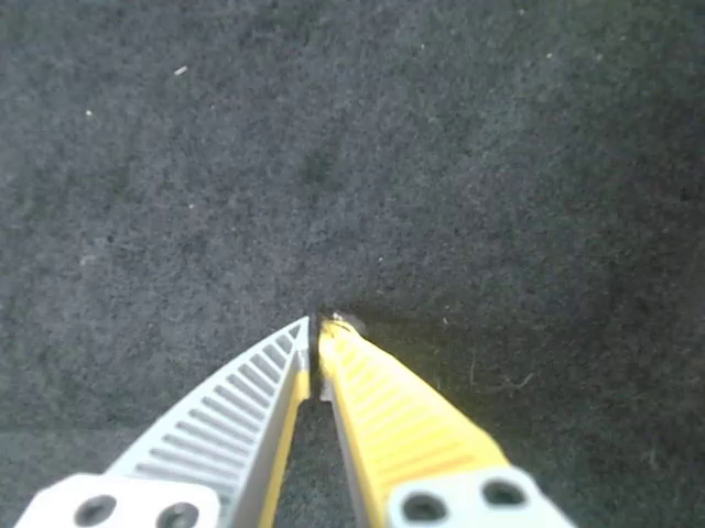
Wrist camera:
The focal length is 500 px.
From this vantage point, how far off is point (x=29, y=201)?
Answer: Estimated at 12.5 centimeters.
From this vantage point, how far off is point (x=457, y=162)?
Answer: Estimated at 11.7 centimeters.
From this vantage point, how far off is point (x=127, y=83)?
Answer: Estimated at 11.9 centimeters.
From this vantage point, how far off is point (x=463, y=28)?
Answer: Estimated at 11.3 centimeters.
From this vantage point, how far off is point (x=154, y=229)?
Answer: Estimated at 12.4 centimeters.
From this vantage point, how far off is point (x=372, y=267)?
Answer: Estimated at 12.2 centimeters.
